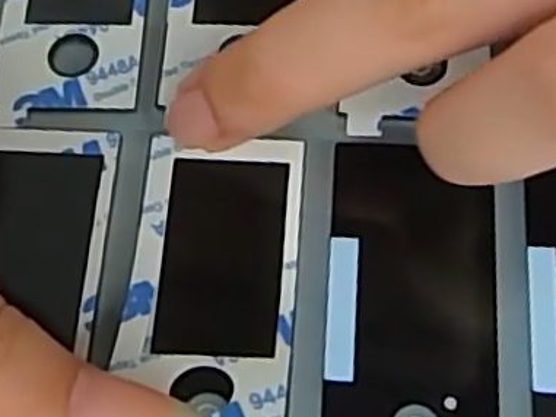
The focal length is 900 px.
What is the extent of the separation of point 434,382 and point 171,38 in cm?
7.9

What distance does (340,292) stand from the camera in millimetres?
149

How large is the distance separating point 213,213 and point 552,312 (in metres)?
0.059

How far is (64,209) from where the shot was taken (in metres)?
0.156

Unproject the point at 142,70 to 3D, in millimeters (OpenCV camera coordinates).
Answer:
(-25, -25, 166)

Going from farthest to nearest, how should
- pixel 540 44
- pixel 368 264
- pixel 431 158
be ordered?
pixel 368 264
pixel 431 158
pixel 540 44

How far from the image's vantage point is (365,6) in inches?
4.89

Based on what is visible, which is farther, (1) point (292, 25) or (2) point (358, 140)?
(2) point (358, 140)

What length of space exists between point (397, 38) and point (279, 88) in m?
0.022

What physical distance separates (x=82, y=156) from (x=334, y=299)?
0.051 metres

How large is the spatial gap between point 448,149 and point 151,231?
0.056 meters

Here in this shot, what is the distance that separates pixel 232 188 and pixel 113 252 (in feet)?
0.077

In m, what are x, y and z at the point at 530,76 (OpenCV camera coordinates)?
(0.030, -0.016, 0.106)

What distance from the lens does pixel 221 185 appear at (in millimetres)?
159

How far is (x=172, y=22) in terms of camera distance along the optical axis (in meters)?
0.169

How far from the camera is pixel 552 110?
0.104m

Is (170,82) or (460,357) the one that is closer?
(460,357)

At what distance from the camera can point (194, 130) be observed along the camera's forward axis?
0.152 metres

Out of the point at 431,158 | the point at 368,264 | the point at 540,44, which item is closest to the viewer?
the point at 540,44

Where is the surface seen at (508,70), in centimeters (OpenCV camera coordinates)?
(2.8, -1.7, 10.9)

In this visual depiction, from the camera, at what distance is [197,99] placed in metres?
0.149

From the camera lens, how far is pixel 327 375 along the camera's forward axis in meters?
0.144
